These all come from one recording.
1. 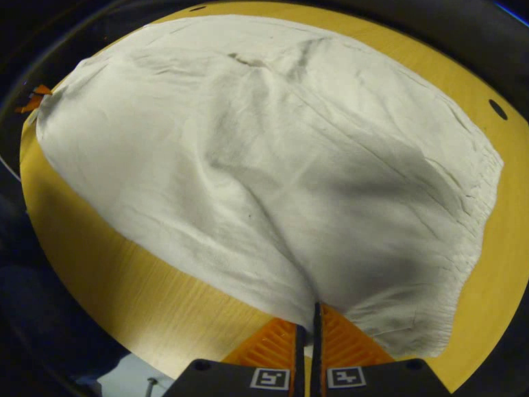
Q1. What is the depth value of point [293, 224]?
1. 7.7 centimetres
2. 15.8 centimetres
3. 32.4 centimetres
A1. 2. 15.8 centimetres

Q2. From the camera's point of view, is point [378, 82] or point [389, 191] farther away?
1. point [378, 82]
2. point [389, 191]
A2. 1. point [378, 82]

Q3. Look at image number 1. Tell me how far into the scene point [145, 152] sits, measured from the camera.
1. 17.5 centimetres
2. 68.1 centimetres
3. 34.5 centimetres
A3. 1. 17.5 centimetres

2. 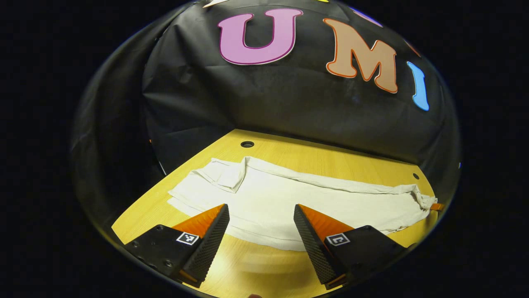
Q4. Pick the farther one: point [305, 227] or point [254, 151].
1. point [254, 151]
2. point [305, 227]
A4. 1. point [254, 151]

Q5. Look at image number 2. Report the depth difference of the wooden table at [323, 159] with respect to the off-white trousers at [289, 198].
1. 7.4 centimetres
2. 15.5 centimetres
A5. 2. 15.5 centimetres

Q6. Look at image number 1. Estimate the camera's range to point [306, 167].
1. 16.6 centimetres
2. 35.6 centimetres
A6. 1. 16.6 centimetres

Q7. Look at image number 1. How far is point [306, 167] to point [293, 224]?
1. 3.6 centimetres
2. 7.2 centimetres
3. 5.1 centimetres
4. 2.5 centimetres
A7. 3. 5.1 centimetres

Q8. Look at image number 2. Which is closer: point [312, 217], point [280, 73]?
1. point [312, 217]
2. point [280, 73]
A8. 1. point [312, 217]

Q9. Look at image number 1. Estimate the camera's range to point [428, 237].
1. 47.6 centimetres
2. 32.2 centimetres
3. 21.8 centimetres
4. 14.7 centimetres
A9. 4. 14.7 centimetres

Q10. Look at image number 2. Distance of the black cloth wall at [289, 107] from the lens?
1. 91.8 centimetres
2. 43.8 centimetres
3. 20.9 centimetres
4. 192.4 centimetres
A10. 2. 43.8 centimetres

